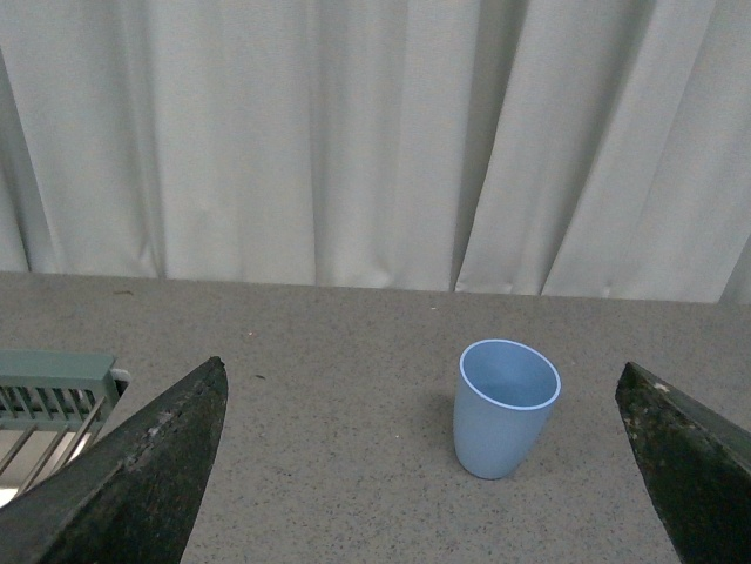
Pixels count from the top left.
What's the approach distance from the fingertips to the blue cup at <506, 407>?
17.1 cm
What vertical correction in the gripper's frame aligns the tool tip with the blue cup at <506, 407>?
Down 17.6 cm
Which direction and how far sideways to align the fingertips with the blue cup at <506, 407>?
Right 8.5 cm
